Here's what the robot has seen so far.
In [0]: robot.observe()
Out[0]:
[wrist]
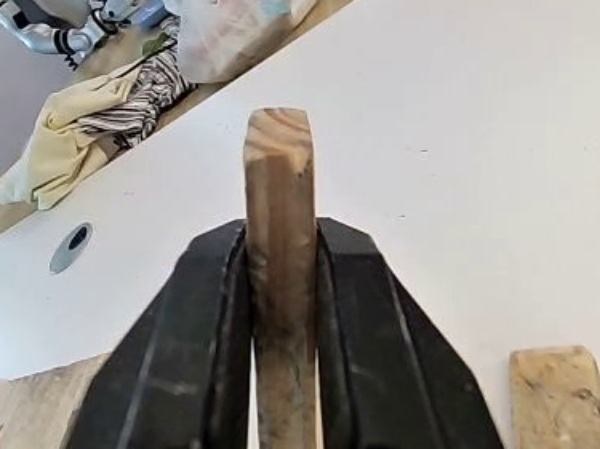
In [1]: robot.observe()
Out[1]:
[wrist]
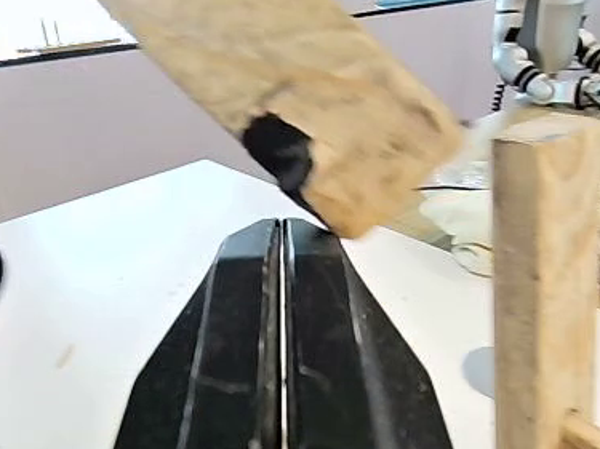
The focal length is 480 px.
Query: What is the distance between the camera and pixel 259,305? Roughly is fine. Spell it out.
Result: Sixty-eight millimetres.
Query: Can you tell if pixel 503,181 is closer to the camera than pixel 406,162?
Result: No.
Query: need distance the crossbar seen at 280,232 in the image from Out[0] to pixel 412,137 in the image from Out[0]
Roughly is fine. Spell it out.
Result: Two hundred thirteen millimetres.
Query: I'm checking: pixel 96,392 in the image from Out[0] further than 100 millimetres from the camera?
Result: No.
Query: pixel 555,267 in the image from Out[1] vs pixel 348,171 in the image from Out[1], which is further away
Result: Pixel 555,267 in the image from Out[1].
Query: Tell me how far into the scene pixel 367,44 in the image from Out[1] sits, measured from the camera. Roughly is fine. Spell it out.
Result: Eighty-two millimetres.
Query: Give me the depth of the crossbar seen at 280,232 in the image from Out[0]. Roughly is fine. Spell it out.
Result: Eighty-one millimetres.
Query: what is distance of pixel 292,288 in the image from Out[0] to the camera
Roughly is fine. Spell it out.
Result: Eighty-five millimetres.
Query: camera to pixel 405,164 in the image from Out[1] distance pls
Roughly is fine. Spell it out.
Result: Eighty-six millimetres.
